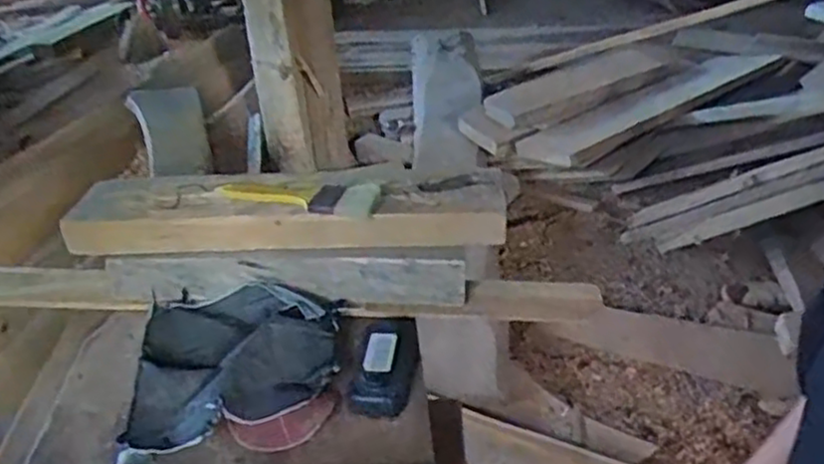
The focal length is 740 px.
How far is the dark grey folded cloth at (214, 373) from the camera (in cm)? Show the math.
Edges: (137, 370), (338, 370)
Real size ≈ 18.9 cm
Apparent size = 338 − 137 = 201 px
Distance = focal length × real size ÷ apparent size = 740 × 18.9 ÷ 201 = 69.6 cm
